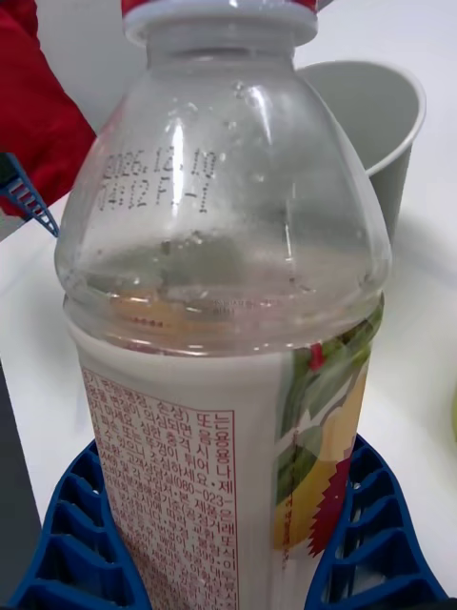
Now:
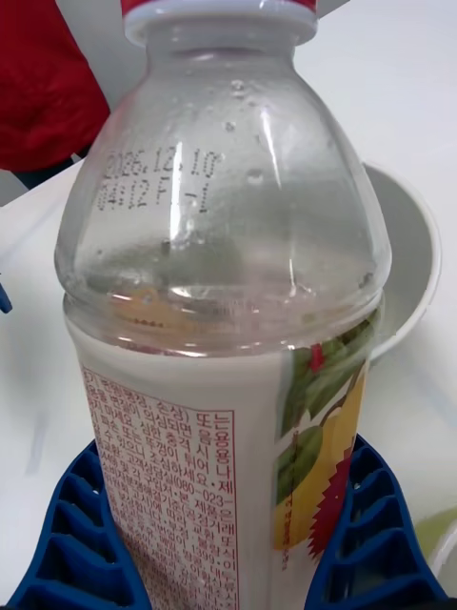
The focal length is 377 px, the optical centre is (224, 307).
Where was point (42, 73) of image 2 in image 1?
[42, 118]
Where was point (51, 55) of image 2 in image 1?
[50, 102]
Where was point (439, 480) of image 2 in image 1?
out of view
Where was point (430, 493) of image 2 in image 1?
out of view
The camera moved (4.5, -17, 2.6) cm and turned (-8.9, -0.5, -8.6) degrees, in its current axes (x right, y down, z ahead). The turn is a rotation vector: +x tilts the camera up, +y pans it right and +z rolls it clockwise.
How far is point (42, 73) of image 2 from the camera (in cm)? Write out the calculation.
Match in image 1: (42, 118)
Lens distortion: small
Corrected for the turn = (42, 118) rotated by (8.9, 0.5, 8.6) degrees = (65, 10)
Disparity in y = 10 - 73 = -63 px
Pixels from centre = 10 - 307 = -297 px
Depth = (focal length * move down - pixels from centre * move ahead) / disparity = (377 * (-17) - (-297) * 2.6) / (-63) = (-6409 - (-772.2)) / (-63) = -5636.8 / (-63) = 89.5 cm
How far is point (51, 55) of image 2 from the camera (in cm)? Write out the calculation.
Match in image 1: (50, 102)
Lens distortion: too large to triangulate
Depth ≈ 88.2 cm
